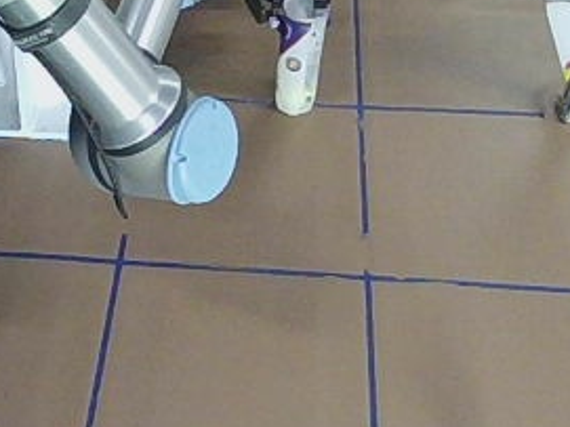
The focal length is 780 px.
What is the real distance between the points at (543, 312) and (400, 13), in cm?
76.4
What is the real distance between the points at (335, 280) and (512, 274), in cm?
28.4
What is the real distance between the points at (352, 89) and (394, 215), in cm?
32.3
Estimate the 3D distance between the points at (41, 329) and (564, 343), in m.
0.788
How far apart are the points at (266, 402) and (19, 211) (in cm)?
54.0
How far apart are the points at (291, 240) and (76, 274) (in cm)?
35.2
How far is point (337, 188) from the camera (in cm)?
134.7
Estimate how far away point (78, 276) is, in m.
1.233
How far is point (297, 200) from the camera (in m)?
1.329
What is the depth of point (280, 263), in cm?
125.3
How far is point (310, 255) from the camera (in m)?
1.262
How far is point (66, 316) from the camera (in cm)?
119.0
